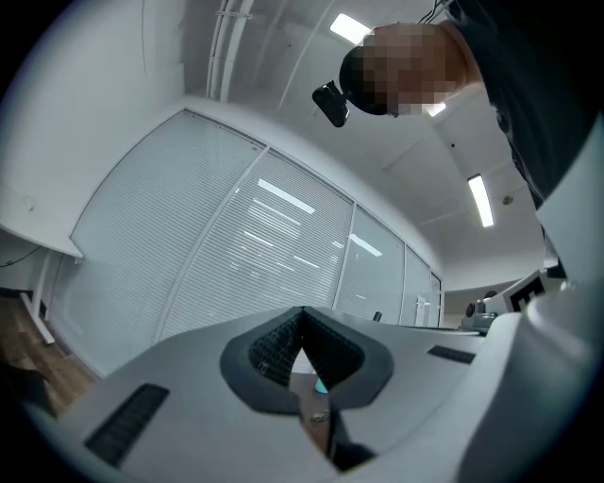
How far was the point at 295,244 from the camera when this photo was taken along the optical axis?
1.115 metres

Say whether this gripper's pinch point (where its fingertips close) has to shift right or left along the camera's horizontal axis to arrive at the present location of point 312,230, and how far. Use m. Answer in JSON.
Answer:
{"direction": "right", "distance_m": 0.084}

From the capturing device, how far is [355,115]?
5.451 ft

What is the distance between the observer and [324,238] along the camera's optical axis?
4.104ft

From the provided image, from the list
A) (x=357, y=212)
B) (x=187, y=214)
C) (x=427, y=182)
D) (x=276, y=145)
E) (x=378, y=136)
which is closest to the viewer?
(x=187, y=214)

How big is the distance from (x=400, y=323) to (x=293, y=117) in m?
3.031

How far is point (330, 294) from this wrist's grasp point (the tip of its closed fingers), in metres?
1.130

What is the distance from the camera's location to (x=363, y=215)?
5.226 feet

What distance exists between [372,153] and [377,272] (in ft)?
6.510

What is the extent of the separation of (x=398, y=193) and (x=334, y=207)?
5.806ft

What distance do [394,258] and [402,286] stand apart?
0.396 meters

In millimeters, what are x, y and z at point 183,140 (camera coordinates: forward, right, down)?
(875, -1034, -880)

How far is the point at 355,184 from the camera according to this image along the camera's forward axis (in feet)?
5.554

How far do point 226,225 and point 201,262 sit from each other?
29.6cm

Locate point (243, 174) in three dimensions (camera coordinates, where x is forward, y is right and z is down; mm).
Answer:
(1055, -472, -535)

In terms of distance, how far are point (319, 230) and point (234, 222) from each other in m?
0.698

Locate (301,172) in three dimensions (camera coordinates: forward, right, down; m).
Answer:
(1.335, -0.006, -0.680)

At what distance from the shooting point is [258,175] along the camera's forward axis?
3.667ft

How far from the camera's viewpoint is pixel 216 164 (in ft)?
3.203

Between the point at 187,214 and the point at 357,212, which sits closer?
the point at 187,214

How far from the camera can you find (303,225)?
118.9cm

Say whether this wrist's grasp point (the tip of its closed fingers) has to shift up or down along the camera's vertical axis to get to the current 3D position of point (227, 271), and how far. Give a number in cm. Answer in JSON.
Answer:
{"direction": "down", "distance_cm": 14.6}

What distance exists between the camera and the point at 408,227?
211.9 centimetres

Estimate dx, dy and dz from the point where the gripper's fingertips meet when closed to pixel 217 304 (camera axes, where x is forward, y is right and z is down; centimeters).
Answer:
(66.9, -53.9, 34.7)

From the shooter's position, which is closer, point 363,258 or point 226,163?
point 226,163

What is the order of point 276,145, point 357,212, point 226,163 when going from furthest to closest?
point 357,212
point 276,145
point 226,163
